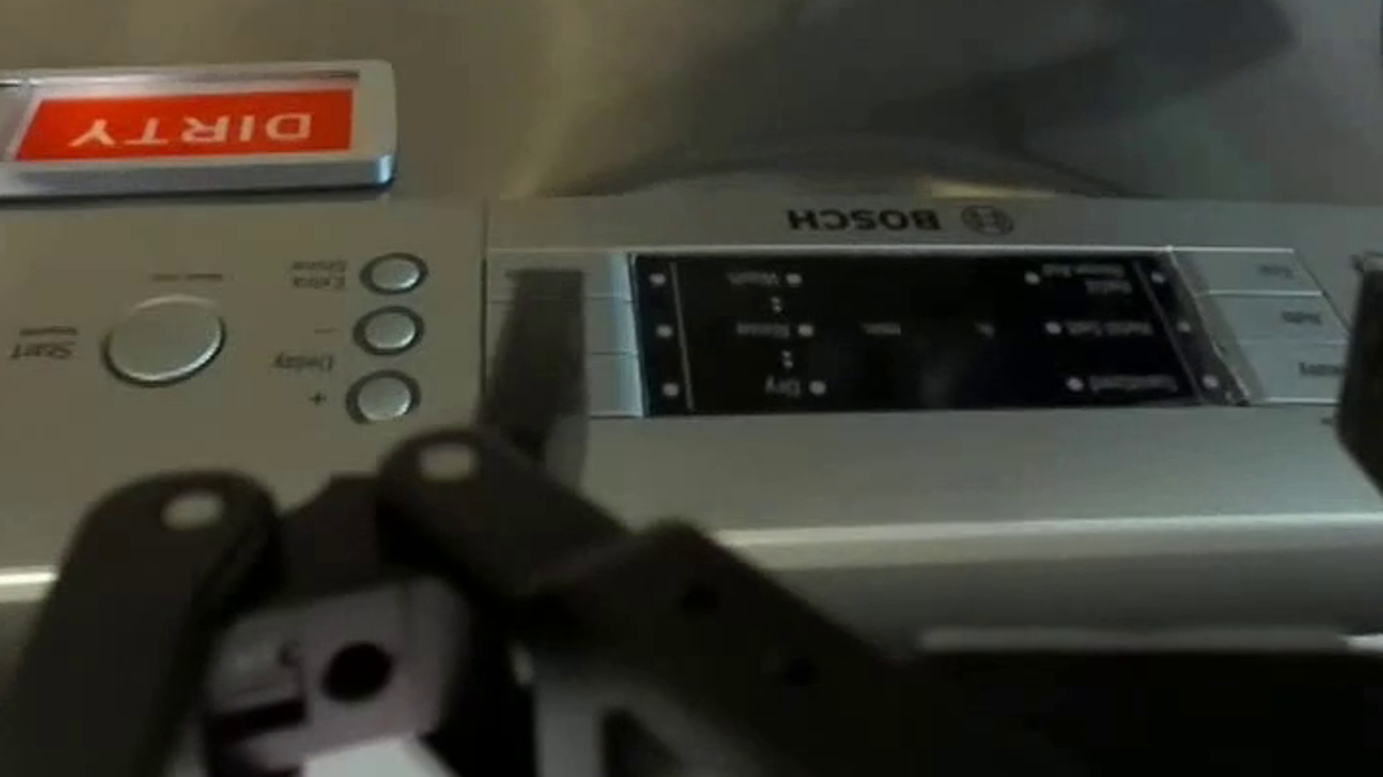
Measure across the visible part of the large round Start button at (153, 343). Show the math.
Actual span: about 2.3 cm
Opposite edges: (101, 343), (224, 343)
Apparent span = 224 - 101 = 123 px
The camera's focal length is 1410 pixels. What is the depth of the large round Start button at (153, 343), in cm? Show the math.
Depth = focal length * actual span / apparent span = 1410 * 2.3 / 123 = 26.4 cm
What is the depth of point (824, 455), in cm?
25.7
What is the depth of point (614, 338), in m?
0.275
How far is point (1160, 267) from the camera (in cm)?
30.8
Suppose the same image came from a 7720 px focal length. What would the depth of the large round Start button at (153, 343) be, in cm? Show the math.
Depth = focal length * actual span / apparent span = 7720 * 2.3 / 123 = 144.4 cm
